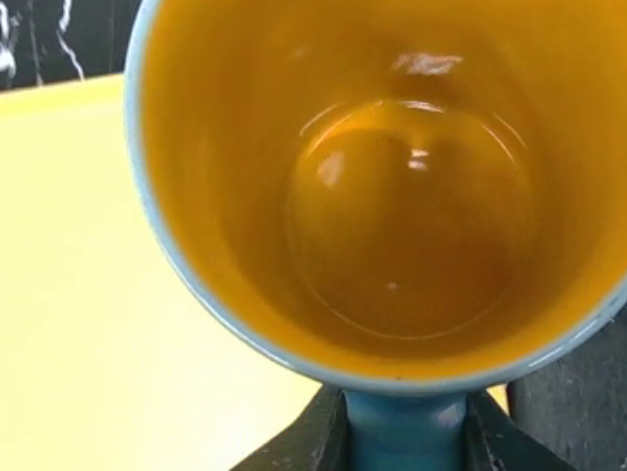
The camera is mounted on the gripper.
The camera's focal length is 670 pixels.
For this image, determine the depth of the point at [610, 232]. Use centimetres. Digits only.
11

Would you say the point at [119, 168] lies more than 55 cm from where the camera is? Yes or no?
no

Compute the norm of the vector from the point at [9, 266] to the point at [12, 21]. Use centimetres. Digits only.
11

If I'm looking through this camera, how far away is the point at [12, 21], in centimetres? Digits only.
32

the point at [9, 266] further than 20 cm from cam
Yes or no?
yes

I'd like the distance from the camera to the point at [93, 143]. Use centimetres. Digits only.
31

